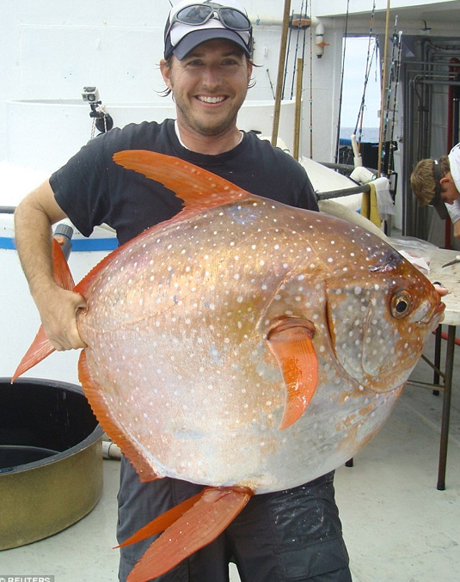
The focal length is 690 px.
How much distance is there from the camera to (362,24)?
7.22 meters

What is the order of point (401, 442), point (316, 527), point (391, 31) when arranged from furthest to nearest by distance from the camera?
point (391, 31), point (401, 442), point (316, 527)

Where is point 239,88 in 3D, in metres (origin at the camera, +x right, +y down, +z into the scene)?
(0.03, -0.54, 1.85)

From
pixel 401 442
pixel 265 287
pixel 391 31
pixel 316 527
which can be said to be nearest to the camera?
pixel 265 287

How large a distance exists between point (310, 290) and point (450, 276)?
2.85 metres

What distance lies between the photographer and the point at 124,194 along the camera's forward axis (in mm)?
1906

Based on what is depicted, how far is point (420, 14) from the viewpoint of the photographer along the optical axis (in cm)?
719

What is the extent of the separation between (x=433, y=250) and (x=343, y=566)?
3.18 metres

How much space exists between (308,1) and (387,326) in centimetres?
610

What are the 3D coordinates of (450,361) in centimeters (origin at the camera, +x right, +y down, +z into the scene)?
(113, 36, 356)

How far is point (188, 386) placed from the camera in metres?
1.41

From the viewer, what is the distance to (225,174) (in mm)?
1875

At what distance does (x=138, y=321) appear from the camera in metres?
1.48

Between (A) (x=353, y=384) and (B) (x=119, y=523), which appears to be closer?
(A) (x=353, y=384)

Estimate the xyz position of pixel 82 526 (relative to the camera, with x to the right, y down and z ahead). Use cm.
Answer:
(-71, 113, 330)

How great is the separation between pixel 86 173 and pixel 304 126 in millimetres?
5230

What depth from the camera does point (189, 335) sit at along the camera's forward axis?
1.39 m

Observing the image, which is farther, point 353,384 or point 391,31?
point 391,31

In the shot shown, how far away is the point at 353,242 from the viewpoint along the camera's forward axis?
4.61 ft

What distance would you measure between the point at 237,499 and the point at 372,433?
32 centimetres

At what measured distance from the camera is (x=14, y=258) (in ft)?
13.2

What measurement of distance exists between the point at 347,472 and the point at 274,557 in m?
2.09

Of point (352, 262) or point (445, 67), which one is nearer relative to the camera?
point (352, 262)
